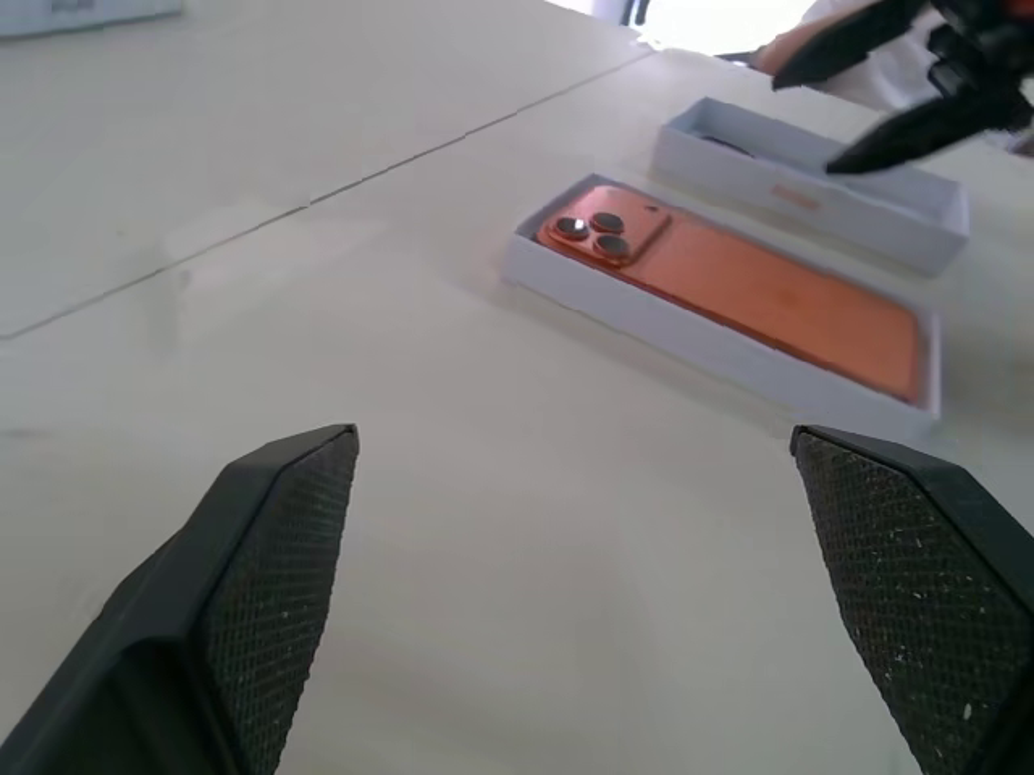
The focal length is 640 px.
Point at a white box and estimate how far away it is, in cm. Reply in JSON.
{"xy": [892, 225], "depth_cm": 36.4}
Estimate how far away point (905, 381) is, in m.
0.238
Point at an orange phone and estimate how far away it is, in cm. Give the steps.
Location: (727, 278)
Edges: (562, 208), (920, 361)
Apparent span = sqrt((920 - 562)^2 + (361 - 208)^2) = 389 px
Actual span: about 16.1 cm
Depth = focal length * actual span / apparent span = 640 * 16.1 / 389 = 26.5 cm
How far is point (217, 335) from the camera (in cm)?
22.2
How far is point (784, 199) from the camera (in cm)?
38.4
